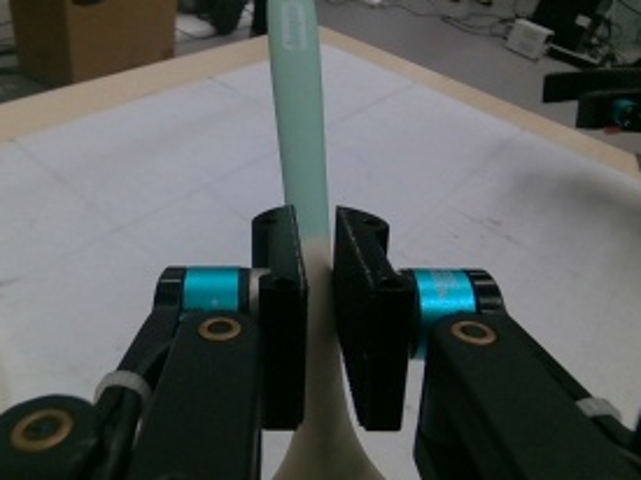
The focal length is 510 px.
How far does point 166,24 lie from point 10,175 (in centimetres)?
169.1

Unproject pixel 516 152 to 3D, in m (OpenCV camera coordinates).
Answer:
(0.185, -0.084, 0.500)

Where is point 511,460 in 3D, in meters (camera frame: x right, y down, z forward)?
(0.018, 0.021, 0.051)

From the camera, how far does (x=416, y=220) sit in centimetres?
38.2

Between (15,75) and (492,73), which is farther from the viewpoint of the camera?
(492,73)

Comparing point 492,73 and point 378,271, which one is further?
point 492,73

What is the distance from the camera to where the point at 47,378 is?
217 mm

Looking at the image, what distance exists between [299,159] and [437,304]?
48mm

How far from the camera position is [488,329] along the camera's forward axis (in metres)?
0.073

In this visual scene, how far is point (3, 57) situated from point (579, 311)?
2.075 m

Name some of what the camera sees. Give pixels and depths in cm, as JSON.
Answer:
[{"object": "pale green spatula", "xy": [299, 96], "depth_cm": 12.0}]

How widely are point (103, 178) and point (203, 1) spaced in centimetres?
215.7

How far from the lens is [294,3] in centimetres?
13.0

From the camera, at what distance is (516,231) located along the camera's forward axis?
399 millimetres

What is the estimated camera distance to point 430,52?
251.0 centimetres

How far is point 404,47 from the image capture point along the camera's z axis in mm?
2486

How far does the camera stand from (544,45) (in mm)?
2639
